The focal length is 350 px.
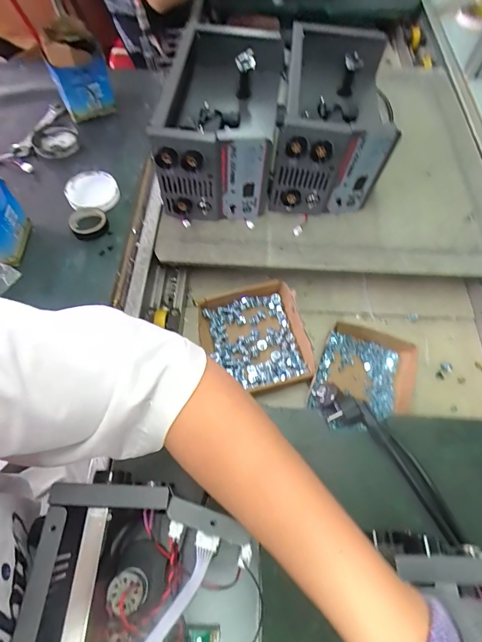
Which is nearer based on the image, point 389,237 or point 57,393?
point 57,393

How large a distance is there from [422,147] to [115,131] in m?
0.601

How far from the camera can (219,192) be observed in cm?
55.6

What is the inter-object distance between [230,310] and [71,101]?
0.517 metres

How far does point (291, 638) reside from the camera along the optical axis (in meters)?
0.359

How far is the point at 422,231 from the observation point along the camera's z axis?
59.8 cm

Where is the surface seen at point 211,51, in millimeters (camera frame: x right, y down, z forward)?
(-50, -456, 598)

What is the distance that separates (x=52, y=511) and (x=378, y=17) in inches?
56.16

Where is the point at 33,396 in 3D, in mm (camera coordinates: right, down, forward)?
(-115, 42, 196)

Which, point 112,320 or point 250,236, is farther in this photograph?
point 250,236

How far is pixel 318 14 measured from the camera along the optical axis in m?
1.001

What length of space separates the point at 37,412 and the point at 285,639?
35.2 cm

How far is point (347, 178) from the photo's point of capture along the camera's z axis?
1.823 feet

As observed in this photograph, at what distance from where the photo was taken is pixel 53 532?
0.843 ft

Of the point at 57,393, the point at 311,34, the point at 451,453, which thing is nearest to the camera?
the point at 57,393

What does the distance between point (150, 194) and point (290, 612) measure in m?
0.612

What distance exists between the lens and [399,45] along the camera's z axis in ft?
3.224

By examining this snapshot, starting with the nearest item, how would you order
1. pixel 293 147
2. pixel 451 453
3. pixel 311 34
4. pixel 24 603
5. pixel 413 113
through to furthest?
pixel 24 603, pixel 451 453, pixel 293 147, pixel 311 34, pixel 413 113

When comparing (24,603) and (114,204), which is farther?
(114,204)

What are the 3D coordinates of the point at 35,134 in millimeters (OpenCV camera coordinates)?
(-384, -348, 660)

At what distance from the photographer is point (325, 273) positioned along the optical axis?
2.043 ft

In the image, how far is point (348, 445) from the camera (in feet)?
1.418

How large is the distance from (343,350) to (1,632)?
0.494 m
